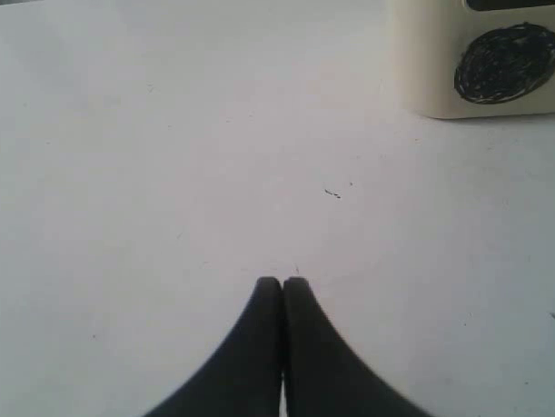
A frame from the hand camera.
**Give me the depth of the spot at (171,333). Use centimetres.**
18.7 cm

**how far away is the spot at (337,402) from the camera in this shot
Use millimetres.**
66 mm

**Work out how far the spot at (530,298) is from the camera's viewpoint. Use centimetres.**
17.3 cm

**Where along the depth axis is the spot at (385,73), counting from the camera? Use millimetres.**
276 mm

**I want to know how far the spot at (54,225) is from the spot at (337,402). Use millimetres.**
215 mm

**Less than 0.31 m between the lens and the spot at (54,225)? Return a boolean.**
True

